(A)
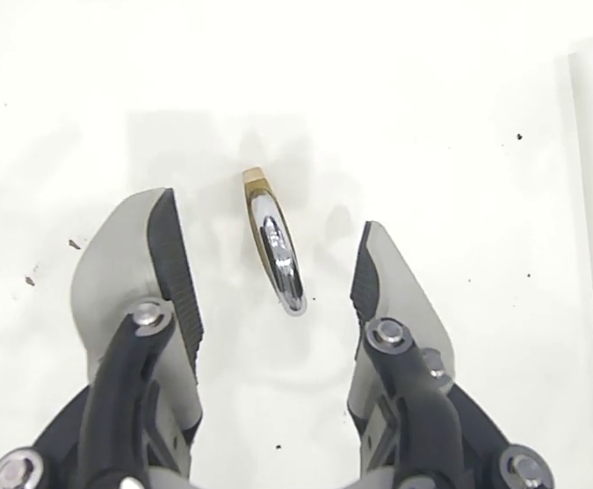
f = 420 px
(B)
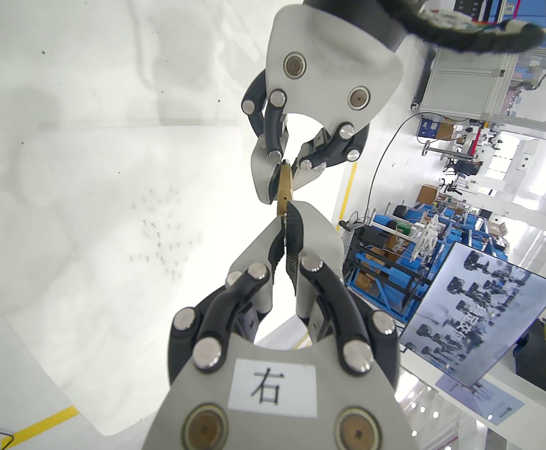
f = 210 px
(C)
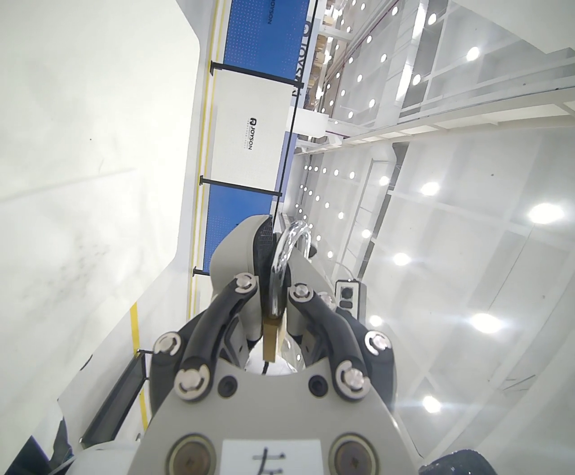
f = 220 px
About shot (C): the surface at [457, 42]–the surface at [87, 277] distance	1069 centimeters
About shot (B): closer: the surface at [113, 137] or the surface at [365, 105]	The surface at [365, 105]
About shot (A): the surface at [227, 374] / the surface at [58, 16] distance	16 centimeters
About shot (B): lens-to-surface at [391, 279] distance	264 centimeters
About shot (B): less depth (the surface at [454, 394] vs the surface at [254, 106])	The surface at [254, 106]
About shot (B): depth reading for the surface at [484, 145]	547 centimeters
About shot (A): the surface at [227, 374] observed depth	19 centimeters
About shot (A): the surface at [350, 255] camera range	18 centimeters
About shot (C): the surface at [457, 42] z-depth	626 centimeters
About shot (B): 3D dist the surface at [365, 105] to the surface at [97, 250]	29 centimeters
